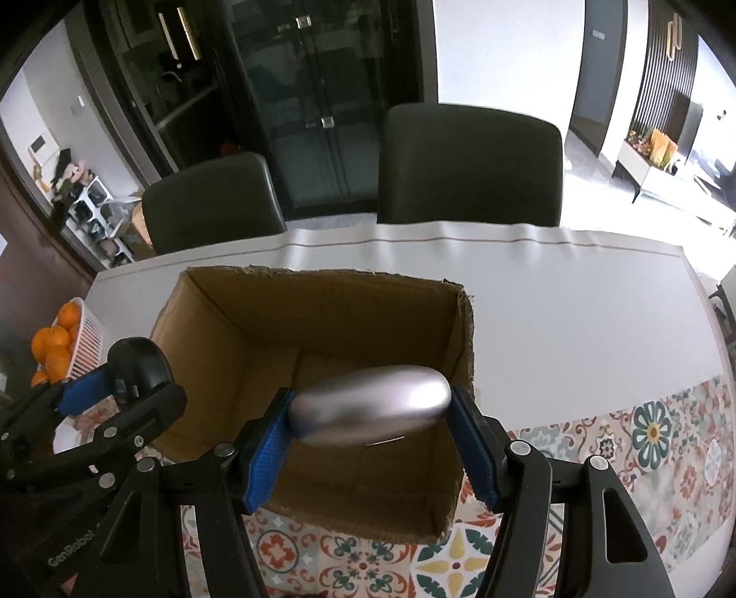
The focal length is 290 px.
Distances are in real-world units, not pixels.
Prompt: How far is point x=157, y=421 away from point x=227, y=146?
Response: Point x=157, y=421 and point x=227, y=146 sit about 252.1cm from each other.

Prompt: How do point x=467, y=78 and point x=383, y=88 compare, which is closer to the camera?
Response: Of point x=467, y=78 and point x=383, y=88, the shallower in depth is point x=467, y=78.

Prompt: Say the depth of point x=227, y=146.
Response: The image puts point x=227, y=146 at a depth of 195.2cm.

